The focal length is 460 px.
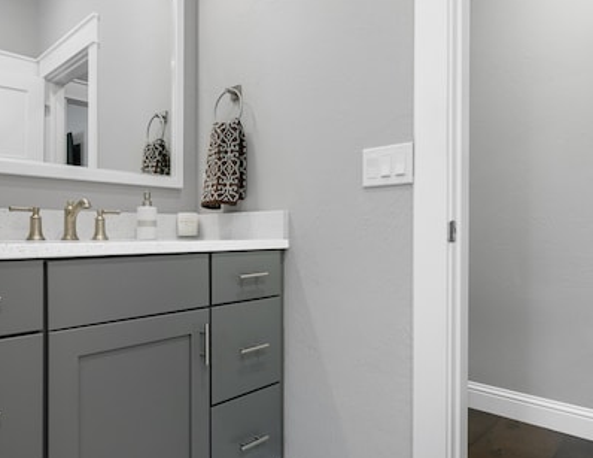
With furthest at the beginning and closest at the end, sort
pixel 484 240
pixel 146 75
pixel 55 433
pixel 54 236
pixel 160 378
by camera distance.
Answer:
pixel 484 240 > pixel 146 75 > pixel 54 236 > pixel 160 378 > pixel 55 433

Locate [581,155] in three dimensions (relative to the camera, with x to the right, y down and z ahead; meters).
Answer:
(1.25, -0.32, 1.95)

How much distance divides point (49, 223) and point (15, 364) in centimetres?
67

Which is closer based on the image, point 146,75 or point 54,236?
point 54,236

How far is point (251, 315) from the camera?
1450 millimetres

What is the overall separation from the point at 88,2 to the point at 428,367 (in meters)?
1.65

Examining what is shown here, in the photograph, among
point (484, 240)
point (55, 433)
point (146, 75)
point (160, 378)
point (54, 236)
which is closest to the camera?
point (55, 433)

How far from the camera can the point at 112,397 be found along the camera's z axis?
3.70 feet

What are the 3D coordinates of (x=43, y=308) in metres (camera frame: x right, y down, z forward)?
(-0.55, 0.17, 1.02)

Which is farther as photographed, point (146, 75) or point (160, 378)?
point (146, 75)

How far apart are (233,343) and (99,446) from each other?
0.44 metres

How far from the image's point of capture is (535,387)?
2.05 metres

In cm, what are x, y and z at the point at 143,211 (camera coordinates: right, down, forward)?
(-55, -6, 168)

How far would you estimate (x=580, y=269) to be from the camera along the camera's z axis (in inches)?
76.4

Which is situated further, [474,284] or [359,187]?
[474,284]

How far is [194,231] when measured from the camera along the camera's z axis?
1839 millimetres

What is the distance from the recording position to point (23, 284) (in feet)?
3.25

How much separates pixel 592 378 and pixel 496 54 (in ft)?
5.11

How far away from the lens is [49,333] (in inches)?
40.5

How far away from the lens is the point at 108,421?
112 cm

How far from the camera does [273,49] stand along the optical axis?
1615 millimetres

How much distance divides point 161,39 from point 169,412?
55.2 inches

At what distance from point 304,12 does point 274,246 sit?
30.4 inches
